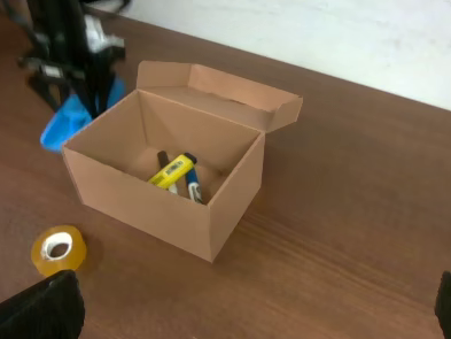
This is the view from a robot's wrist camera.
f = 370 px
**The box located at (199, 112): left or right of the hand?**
To line up with the box located at (199, 112), the gripper must shift left.

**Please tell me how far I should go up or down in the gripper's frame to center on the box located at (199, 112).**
In the gripper frame, the vertical correction needed to align with the box located at (199, 112) is 3.1 inches down.

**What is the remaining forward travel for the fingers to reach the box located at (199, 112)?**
The fingertips would draw level with the box located at (199, 112) after a forward move of 15.1 inches.

